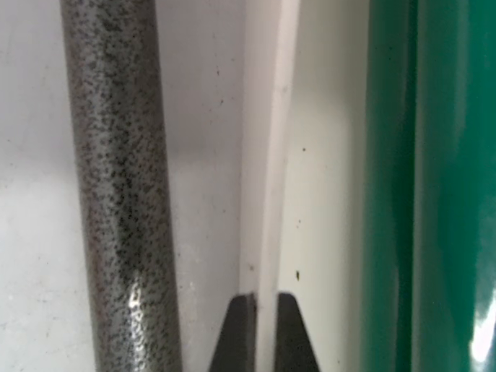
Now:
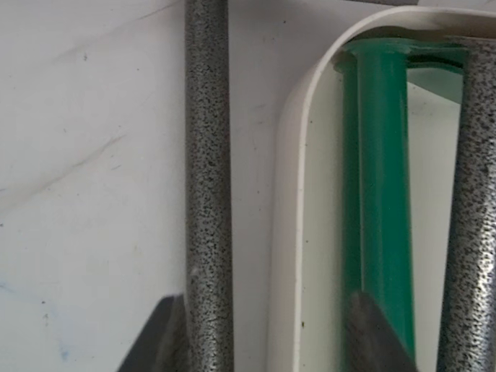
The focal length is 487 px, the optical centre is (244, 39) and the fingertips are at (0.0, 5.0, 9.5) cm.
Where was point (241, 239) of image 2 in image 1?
[189, 160]
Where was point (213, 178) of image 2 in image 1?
[115, 54]
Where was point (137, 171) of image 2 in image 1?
out of view
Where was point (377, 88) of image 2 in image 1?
out of view
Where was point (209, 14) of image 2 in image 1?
out of view
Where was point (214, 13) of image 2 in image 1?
out of view
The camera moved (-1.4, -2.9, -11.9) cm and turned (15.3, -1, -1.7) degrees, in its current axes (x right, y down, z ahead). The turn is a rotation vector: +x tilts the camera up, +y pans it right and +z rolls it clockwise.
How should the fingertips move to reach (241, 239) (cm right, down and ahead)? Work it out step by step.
In image 1: (189, 160)
Lens distortion: small, but non-square pixels can throw off triangulation
Depth ~ 24.8 cm
Right of the camera ~ -0.1 cm
Down from the camera ~ 9.5 cm
Offset = (right, down, depth) - fingertips = (-0.1, 9.5, 24.8) - (0.0, 5.0, 9.5) = (-0.1, 4.5, 15.3) cm
If I closed now, would that point be between the fingertips? no
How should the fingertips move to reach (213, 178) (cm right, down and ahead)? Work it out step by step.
In image 1: (115, 54)
Lens distortion: small
With the camera's turn undone = (115, 54) rotated by (-15.3, 1, 1.7) degrees = (116, 184)
Parallax in x = 116 - 213 = -97 px
Pixels from centre = 116 - 244 = -128 px
Depth = (focal length * move right - pixels from centre * move ahead) / parallax = (487 * (-1.4) - (-128) * (-11.9)) / (-97) = (-681.8 - 1523.2) / (-97) = -2205 / (-97) = 22.7 cm
Right of the camera ~ -1.4 cm
Down from the camera ~ 6.1 cm
Offset = (right, down, depth) - fingertips = (-1.4, 6.1, 22.7) - (0.0, 5.0, 9.5) = (-1.4, 1.1, 13.2) cm
If I closed now, would that point be between the fingertips? no
